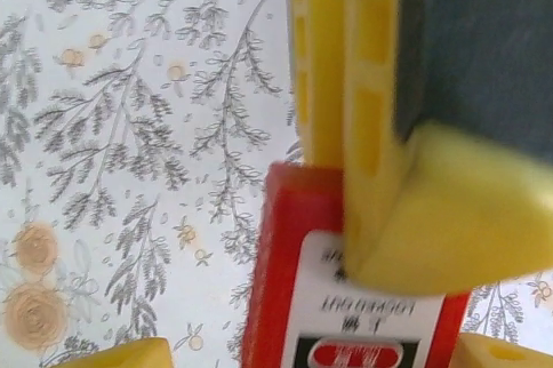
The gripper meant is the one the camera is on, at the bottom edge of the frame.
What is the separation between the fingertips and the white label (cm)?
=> 2.1 centimeters
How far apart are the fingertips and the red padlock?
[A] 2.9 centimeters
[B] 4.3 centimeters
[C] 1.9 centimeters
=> [C]
